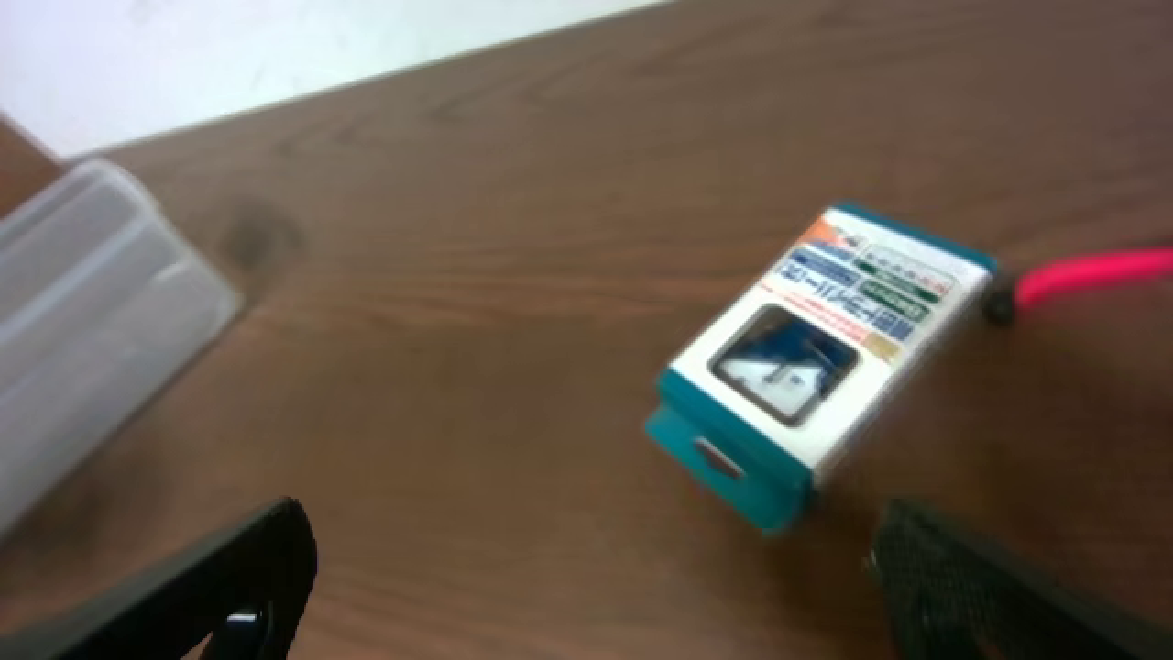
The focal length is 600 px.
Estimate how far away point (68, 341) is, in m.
0.369
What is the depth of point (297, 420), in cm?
36.3
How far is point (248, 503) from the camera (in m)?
0.337
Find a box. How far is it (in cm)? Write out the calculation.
Pixel: (792, 367)
Endpoints: (701, 479), (910, 228)
Size in the image = √((910 − 701)² + (479 − 228)²) = 327 px
Real size ≈ 14.7 cm
Distance = focal length × real size ÷ size in the image = 600 × 14.7 ÷ 327 = 27.0 cm
